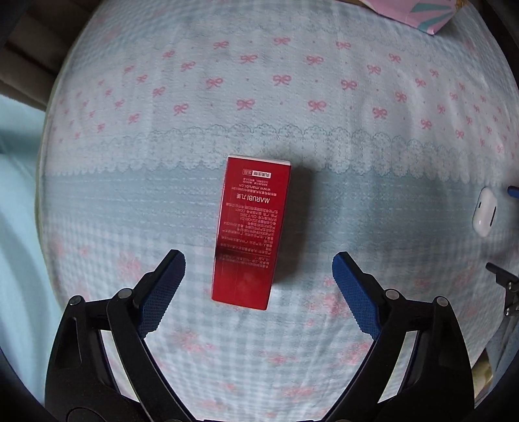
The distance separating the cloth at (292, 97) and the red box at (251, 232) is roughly 11.2 centimetres.
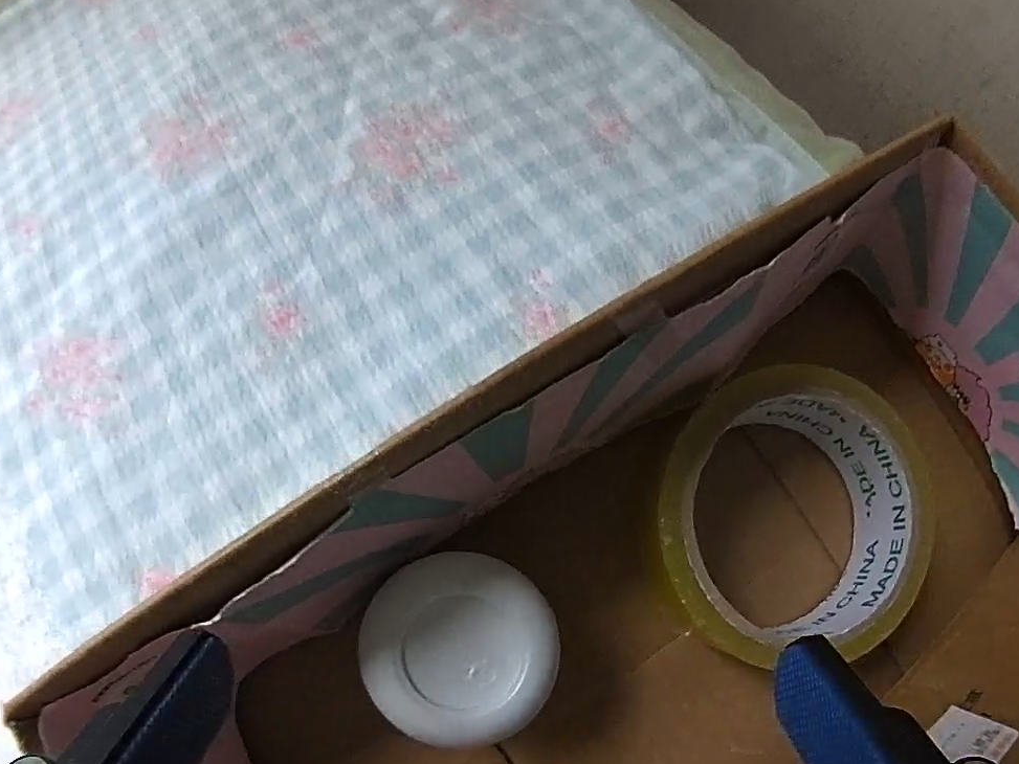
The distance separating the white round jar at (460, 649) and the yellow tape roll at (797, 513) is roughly 13.2 centimetres.
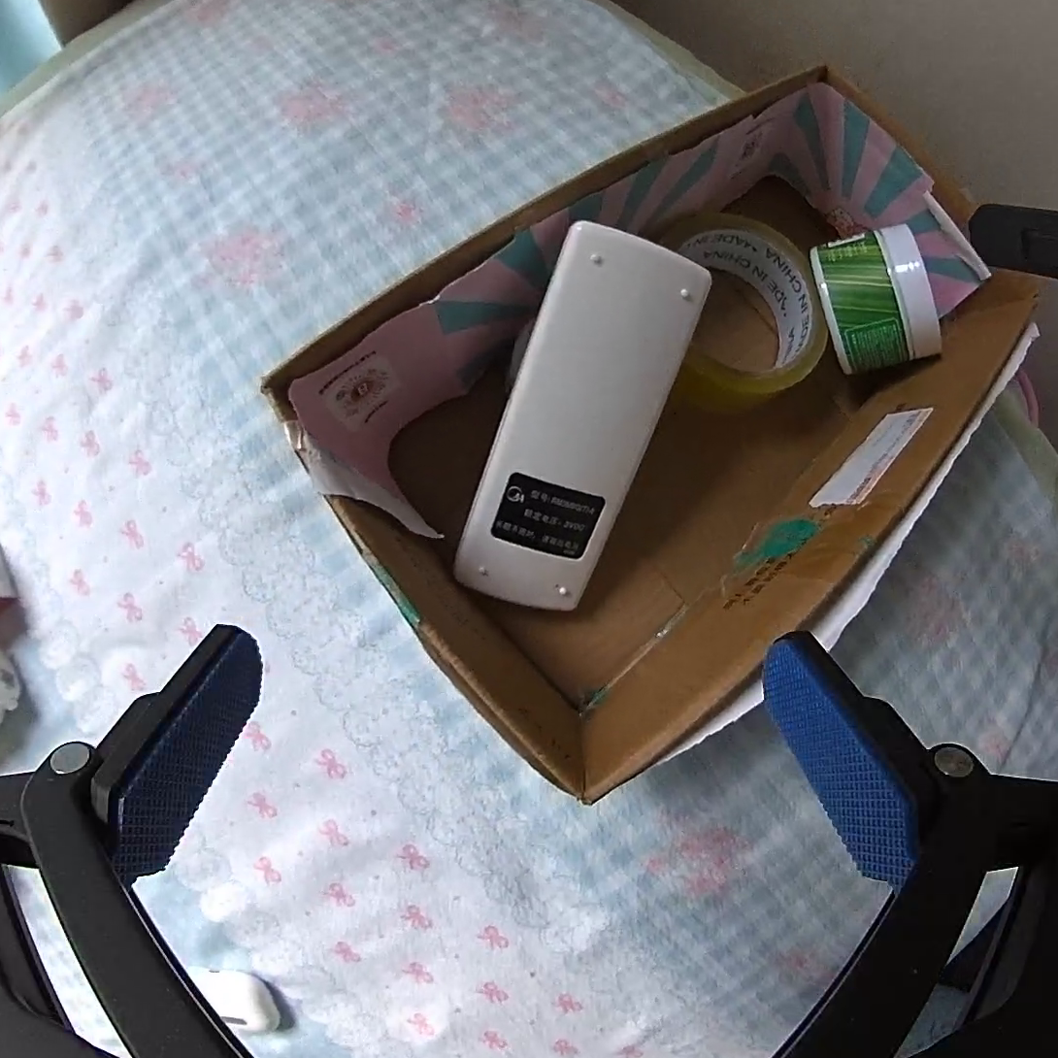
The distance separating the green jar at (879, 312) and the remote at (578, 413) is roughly 15.4 centimetres.
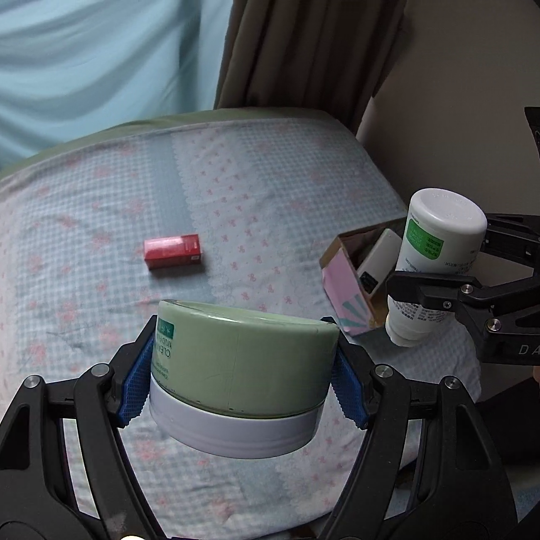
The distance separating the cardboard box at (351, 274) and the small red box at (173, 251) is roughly 30.4 centimetres.
